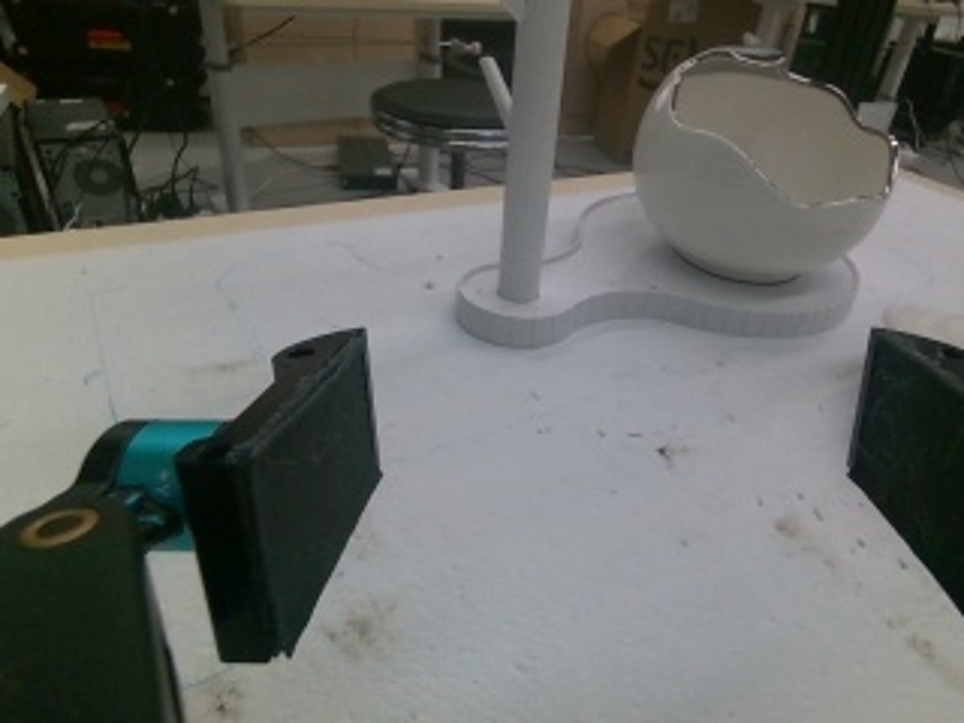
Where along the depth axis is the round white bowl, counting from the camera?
0.311 m
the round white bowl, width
0.125 m
